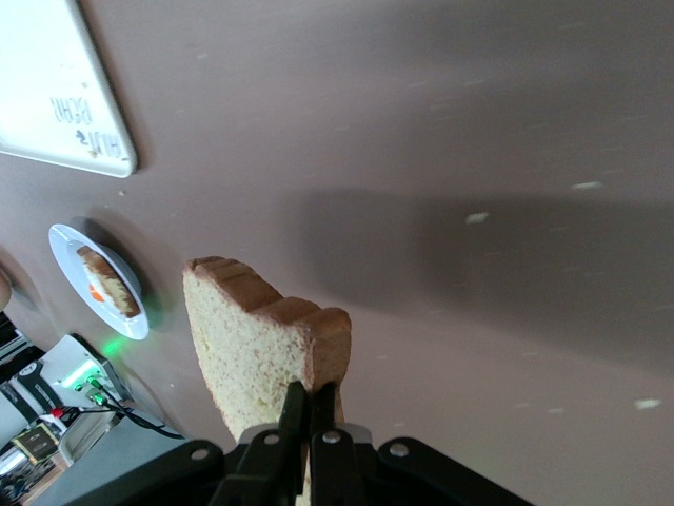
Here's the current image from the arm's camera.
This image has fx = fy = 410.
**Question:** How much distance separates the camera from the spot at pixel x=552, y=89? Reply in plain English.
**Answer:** The spot at pixel x=552, y=89 sits about 20.9 cm away.

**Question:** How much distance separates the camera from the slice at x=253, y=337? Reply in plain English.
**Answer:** The slice at x=253, y=337 sits about 17.9 cm away.

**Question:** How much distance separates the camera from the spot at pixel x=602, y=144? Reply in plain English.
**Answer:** The spot at pixel x=602, y=144 sits about 21.0 cm away.

